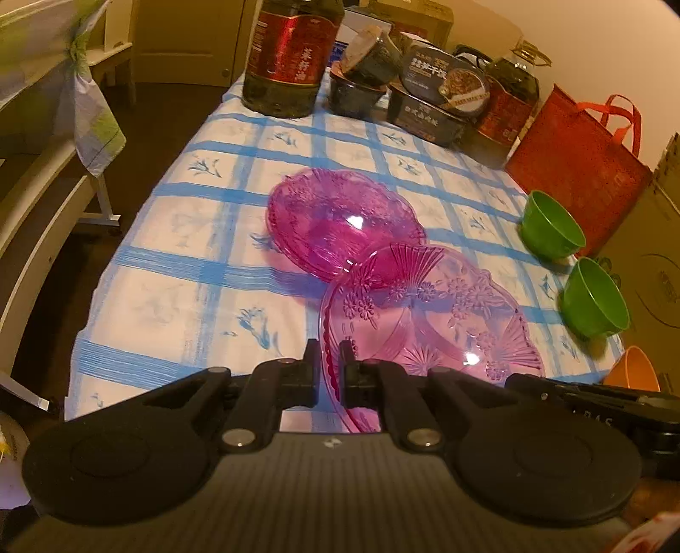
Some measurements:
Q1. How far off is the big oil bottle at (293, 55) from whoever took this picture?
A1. 477 mm

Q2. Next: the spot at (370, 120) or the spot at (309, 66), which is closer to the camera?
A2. the spot at (309, 66)

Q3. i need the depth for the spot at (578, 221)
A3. 563 mm

